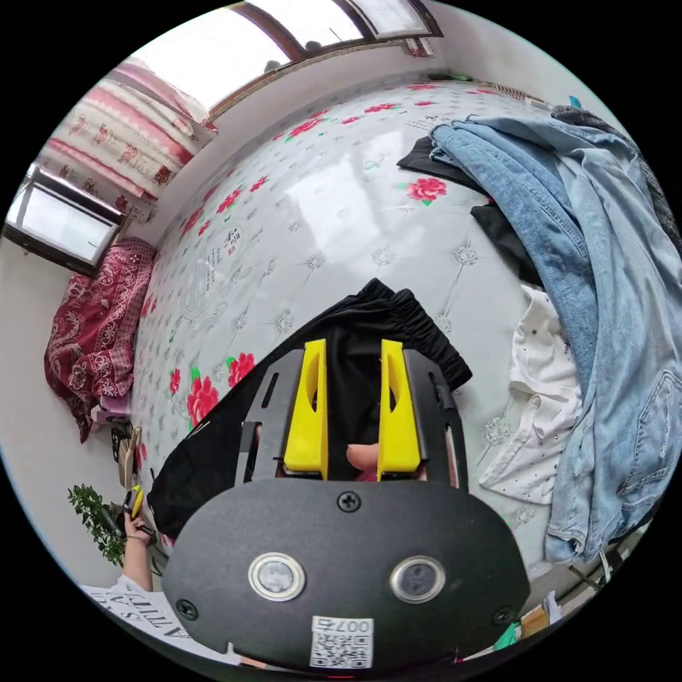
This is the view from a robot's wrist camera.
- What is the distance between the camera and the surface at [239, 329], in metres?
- 0.364 metres
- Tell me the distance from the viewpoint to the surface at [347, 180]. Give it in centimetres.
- 34.9 centimetres
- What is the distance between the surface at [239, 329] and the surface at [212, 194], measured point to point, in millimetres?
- 981 millimetres
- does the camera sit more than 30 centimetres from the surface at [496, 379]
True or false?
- false
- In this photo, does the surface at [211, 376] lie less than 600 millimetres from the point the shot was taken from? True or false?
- true
